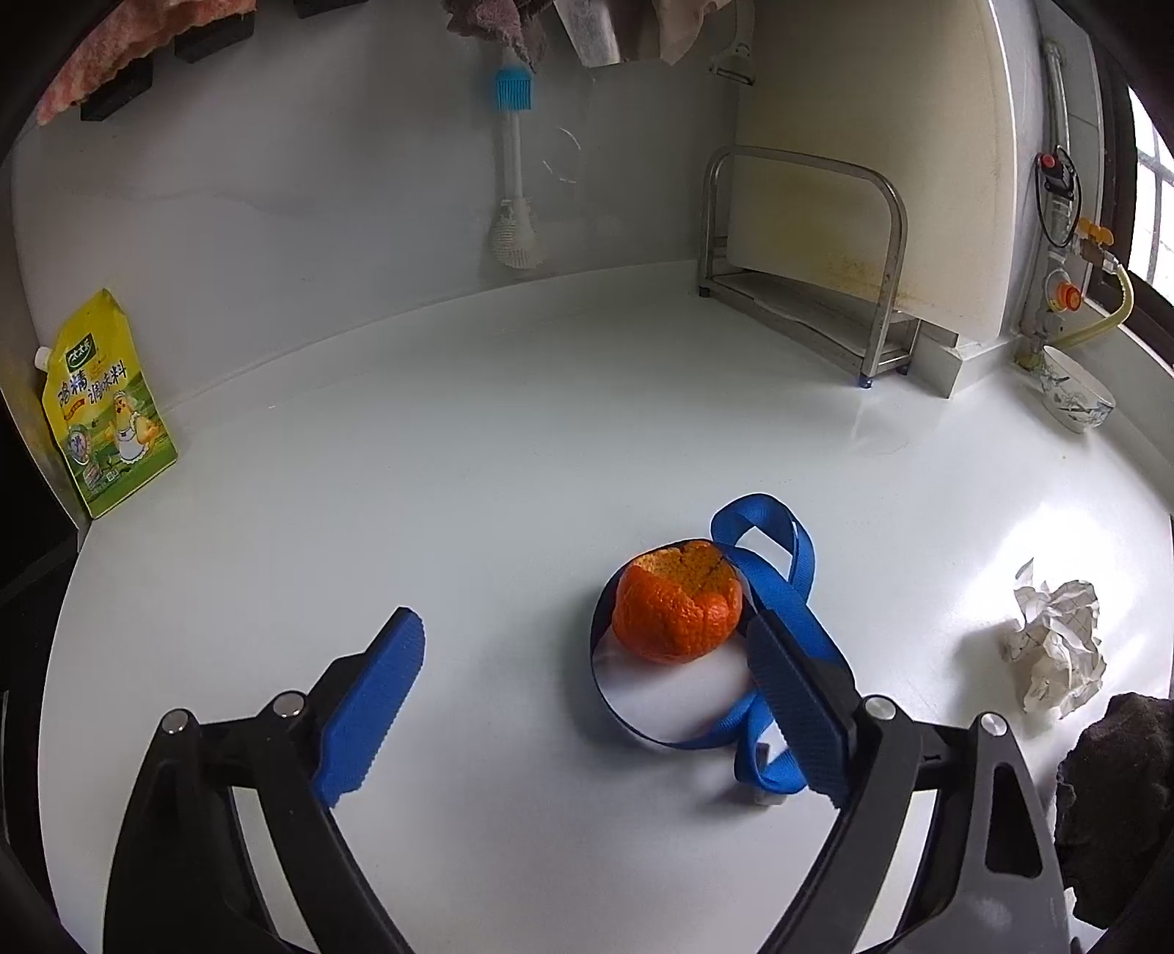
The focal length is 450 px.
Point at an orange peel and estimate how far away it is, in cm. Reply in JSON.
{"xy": [676, 608], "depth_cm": 13.3}
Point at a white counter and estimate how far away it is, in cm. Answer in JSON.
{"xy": [476, 456], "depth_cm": 24.7}
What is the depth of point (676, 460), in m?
0.238
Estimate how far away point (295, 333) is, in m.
0.296
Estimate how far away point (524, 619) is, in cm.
17.0
